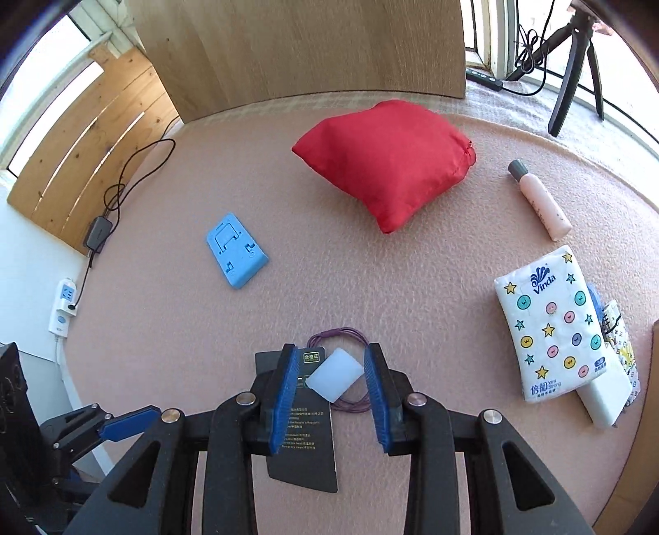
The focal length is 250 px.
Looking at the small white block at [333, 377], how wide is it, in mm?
22 millimetres.
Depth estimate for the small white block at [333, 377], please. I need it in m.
0.148 metres.
